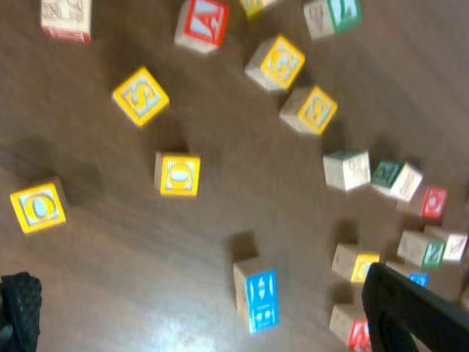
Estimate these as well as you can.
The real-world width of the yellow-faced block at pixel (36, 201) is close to 3.2cm.
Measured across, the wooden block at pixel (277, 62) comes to 4.1cm.
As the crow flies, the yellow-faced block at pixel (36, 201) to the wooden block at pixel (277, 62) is 21.3cm.
